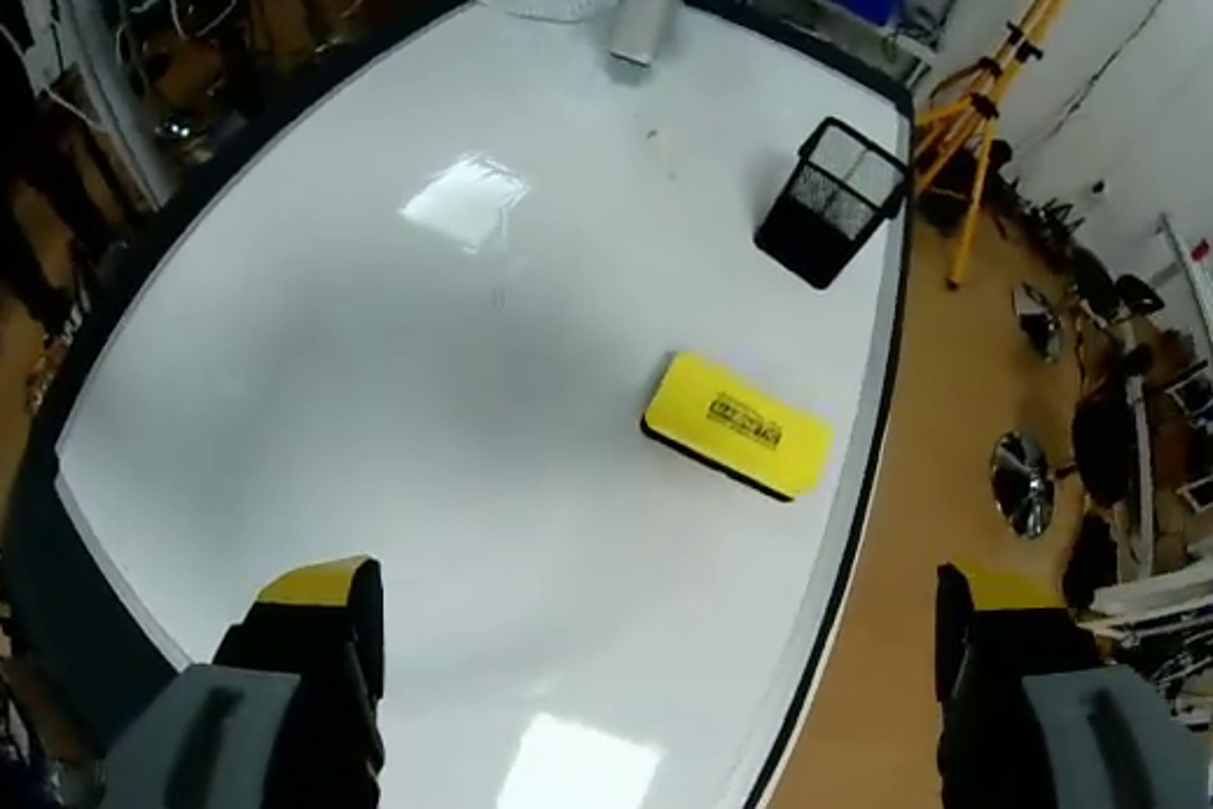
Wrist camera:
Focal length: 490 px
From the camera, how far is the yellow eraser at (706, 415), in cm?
Roughly 28.4cm.

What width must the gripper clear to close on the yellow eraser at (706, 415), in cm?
Roughly 5.2cm.

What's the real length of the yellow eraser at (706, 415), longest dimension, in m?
Roughly 0.110m.

